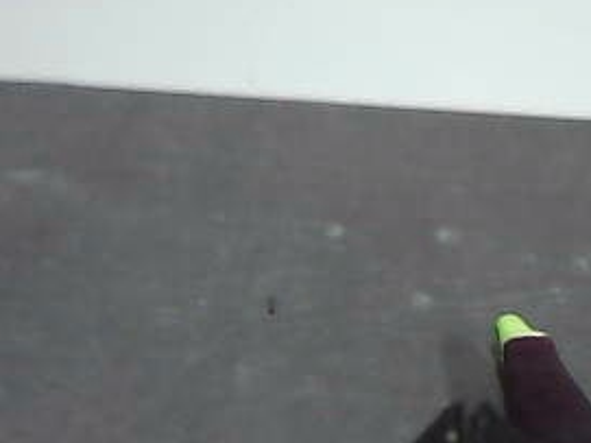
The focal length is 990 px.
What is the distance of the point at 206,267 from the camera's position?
1.773ft

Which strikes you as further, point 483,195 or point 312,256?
point 483,195

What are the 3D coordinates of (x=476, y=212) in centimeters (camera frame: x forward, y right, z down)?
(59.9, 11.0, -0.6)

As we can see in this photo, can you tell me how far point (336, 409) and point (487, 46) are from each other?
0.36m

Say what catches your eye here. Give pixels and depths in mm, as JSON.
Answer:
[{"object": "eggplant", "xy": [565, 424], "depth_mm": 375}]

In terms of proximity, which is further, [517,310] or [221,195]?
[221,195]

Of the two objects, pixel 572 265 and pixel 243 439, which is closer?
pixel 243 439

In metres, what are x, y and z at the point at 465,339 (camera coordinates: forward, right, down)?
(0.482, 0.083, 0.058)

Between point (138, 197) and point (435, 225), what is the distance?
175 mm

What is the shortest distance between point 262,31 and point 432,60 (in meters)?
0.12

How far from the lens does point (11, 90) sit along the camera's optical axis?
74.6 cm

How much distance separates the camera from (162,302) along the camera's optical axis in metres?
0.51

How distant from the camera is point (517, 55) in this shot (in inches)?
28.02

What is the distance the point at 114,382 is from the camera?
0.45m

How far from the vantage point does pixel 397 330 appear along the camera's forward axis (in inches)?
19.29

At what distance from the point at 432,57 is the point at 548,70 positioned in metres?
0.09

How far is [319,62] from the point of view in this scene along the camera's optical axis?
0.73 m

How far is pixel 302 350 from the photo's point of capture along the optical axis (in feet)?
1.56
